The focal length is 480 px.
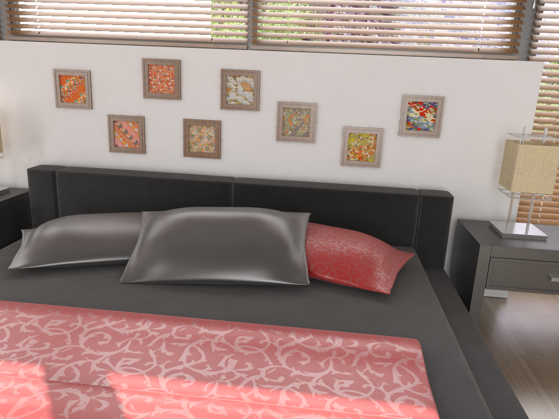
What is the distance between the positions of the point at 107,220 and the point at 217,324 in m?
0.88

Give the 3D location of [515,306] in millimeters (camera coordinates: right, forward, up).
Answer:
(1201, 2468, -497)

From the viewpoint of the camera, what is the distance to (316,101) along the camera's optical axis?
2.43 m

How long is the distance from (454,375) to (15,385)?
3.67 feet

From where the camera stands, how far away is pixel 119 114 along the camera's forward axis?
2.56 metres

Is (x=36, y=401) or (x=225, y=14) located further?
(x=225, y=14)

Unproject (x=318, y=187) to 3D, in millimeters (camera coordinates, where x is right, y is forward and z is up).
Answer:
(191, 2363, 108)

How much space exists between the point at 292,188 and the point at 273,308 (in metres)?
0.83

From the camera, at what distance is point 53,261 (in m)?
1.86

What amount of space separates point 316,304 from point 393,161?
1.05m

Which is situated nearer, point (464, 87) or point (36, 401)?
point (36, 401)

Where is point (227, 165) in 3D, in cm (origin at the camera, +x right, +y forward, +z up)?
(-27, 256, 23)

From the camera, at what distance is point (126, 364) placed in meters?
1.27

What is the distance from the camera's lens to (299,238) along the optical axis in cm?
197

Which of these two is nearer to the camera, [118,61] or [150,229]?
[150,229]

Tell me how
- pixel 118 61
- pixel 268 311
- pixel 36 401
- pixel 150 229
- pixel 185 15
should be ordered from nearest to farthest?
pixel 36 401 → pixel 268 311 → pixel 150 229 → pixel 118 61 → pixel 185 15

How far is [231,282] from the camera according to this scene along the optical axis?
180cm

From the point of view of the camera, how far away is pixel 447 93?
2350 mm

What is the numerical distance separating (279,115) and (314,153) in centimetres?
26

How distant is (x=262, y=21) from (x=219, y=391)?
205 centimetres

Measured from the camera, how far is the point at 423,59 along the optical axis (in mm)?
2322

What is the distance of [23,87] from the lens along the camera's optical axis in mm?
2577

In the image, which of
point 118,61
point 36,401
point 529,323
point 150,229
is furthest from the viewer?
point 118,61
